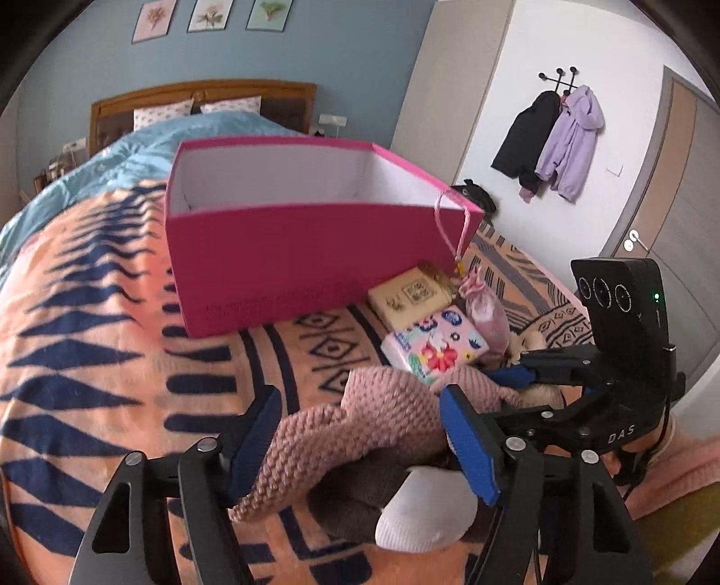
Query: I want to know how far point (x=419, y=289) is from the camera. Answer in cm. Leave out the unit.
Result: 24.3
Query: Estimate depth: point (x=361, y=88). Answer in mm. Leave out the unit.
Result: 1710
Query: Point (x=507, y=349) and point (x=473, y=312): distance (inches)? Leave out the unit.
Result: 2.7
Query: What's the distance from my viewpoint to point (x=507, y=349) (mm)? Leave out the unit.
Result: 253
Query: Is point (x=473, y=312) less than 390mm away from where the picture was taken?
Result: Yes.
